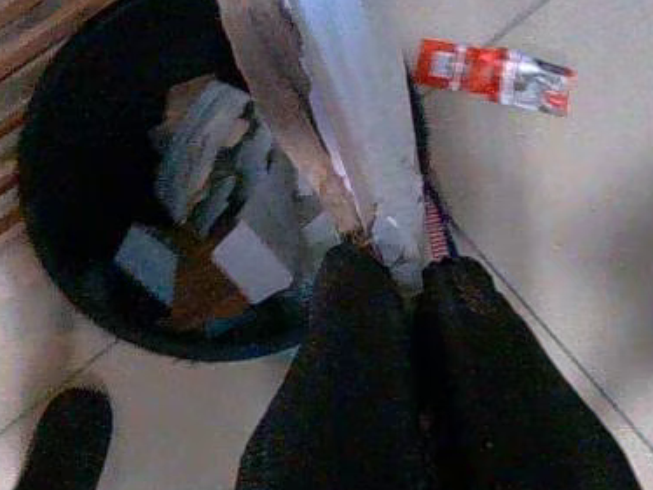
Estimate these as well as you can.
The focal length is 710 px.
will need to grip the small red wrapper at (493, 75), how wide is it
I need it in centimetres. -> I'd put it at 5.9cm.
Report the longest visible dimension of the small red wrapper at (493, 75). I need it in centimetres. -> Approximately 17.1cm.
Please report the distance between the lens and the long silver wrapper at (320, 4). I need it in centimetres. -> Maybe 8.9cm.
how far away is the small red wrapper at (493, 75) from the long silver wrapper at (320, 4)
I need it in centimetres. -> ~69.7cm
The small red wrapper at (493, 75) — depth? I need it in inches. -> Depth: 29.8in.
